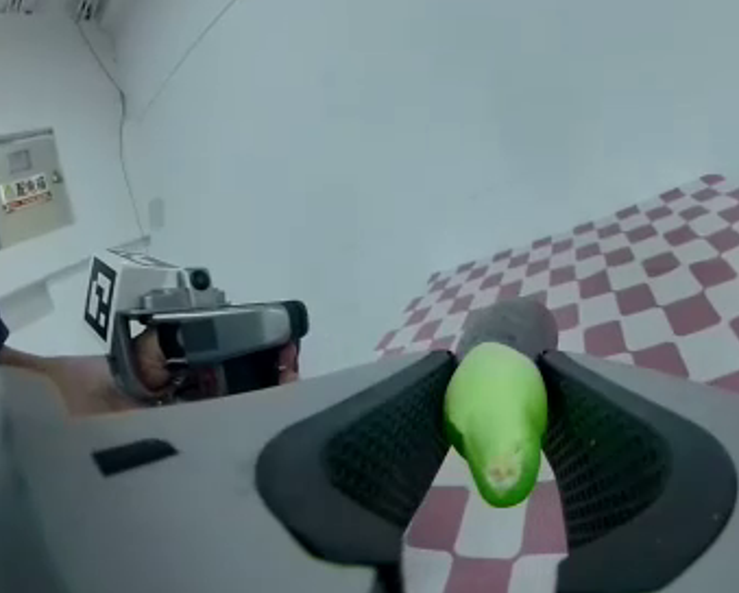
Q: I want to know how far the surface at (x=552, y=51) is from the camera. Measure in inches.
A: 24.2 inches.
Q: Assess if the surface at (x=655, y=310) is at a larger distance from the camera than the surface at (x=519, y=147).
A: No.
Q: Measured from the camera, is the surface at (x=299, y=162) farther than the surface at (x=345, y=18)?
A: Yes.
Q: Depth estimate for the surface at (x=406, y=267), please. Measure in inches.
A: 47.7 inches.
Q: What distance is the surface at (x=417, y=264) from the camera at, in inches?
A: 46.6 inches.
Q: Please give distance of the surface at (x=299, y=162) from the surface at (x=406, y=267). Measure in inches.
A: 22.3 inches.
